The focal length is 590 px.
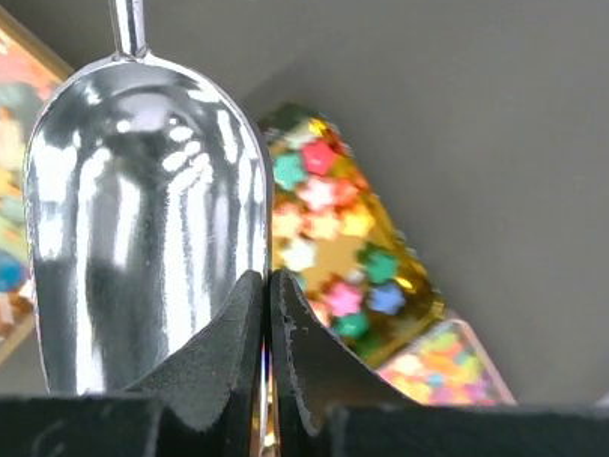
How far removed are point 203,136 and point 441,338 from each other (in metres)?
0.349

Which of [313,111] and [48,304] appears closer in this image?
[48,304]

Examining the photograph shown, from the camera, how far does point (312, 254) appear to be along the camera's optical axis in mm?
394

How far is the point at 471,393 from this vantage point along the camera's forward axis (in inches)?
19.10

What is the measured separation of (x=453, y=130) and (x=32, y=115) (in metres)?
0.269

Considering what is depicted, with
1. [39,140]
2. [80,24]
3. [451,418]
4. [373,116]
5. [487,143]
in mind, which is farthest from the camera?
[487,143]

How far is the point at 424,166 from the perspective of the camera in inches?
16.20

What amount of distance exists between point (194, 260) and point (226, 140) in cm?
3.1

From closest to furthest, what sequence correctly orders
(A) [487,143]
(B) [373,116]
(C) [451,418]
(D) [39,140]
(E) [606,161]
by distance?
1. (C) [451,418]
2. (D) [39,140]
3. (B) [373,116]
4. (A) [487,143]
5. (E) [606,161]

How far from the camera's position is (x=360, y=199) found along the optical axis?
39.2 cm

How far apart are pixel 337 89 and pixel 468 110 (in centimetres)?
9.8

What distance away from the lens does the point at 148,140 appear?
0.464 feet

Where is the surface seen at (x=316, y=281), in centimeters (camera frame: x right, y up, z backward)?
(0.8, -3.6, -40.5)

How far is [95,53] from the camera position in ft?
1.057

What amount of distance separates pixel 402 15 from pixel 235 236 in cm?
27.4

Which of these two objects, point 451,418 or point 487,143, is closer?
point 451,418

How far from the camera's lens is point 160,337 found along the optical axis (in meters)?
0.144

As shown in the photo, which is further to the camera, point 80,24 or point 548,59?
point 548,59

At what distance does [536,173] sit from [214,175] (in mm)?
358

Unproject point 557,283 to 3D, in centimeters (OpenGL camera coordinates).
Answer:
(20.5, -4.4, -48.7)

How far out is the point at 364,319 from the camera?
42.1 centimetres

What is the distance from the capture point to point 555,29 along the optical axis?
1.327ft

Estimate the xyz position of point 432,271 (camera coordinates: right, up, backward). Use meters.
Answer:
(0.095, -0.032, -0.445)
